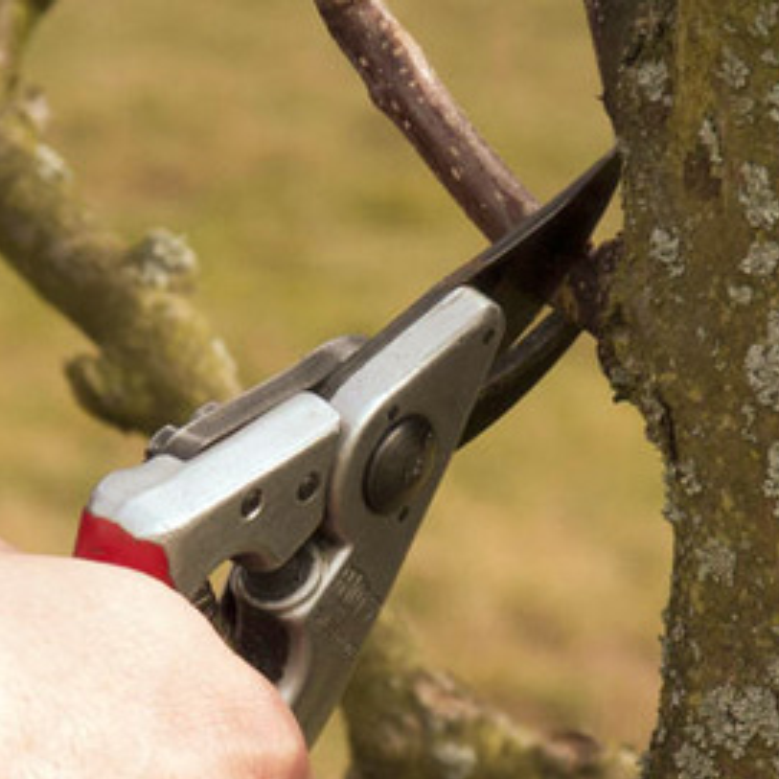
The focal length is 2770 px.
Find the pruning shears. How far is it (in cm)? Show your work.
Position in the image: (340, 458)
Edge pixels: (196, 602), (616, 182)
Apparent size = √((616 - 196)² + (602 - 182)²) = 594 px
Real size ≈ 11.2 cm
Depth = focal length · real size / apparent size = 2770 · 11.2 / 594 = 52.2 cm
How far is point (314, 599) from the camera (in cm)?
52.0
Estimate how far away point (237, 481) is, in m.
0.493
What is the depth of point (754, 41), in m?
0.470
